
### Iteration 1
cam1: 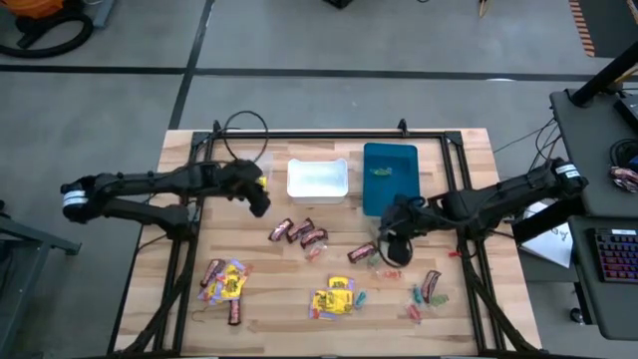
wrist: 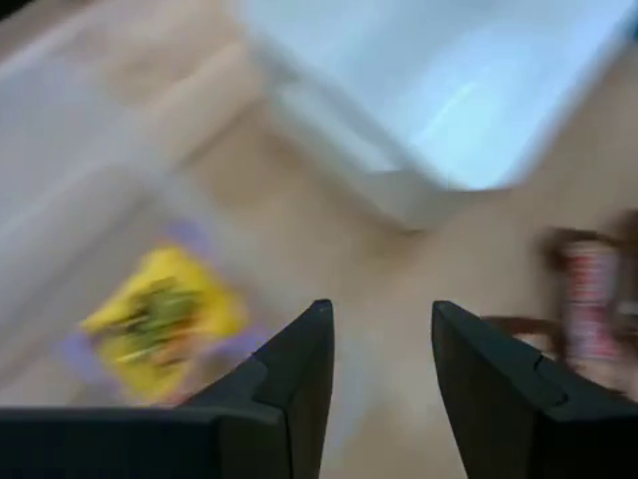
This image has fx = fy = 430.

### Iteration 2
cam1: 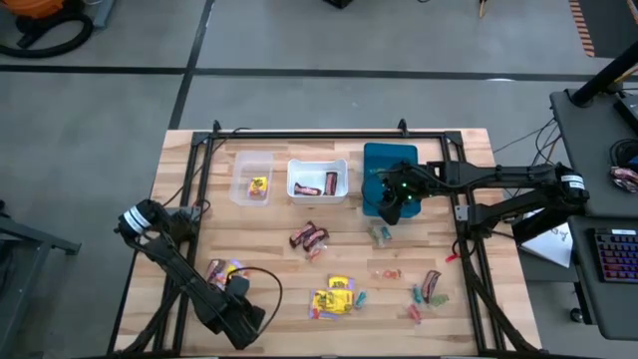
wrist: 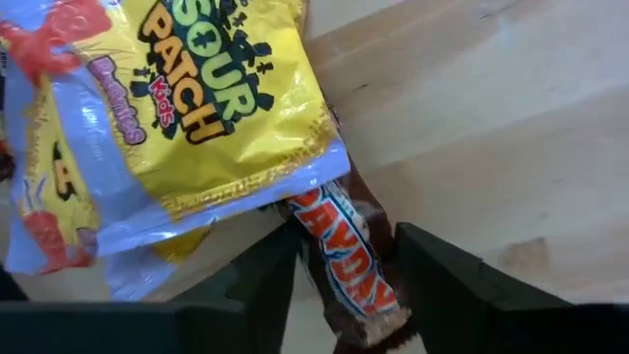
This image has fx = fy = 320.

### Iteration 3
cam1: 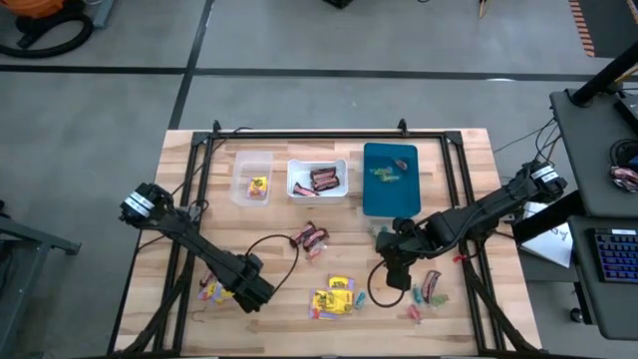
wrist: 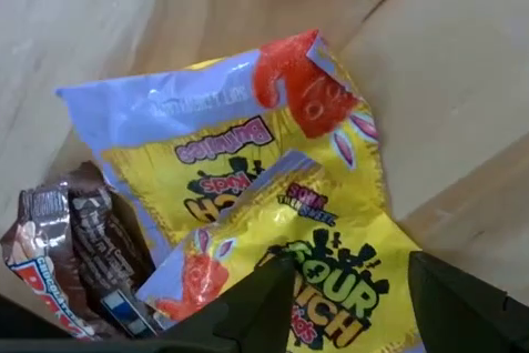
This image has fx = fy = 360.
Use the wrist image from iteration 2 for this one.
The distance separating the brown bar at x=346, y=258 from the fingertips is 0.016 metres.
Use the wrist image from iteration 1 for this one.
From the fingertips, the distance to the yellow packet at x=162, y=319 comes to 0.115 metres.
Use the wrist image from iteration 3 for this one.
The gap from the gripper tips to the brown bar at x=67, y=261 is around 0.088 metres.
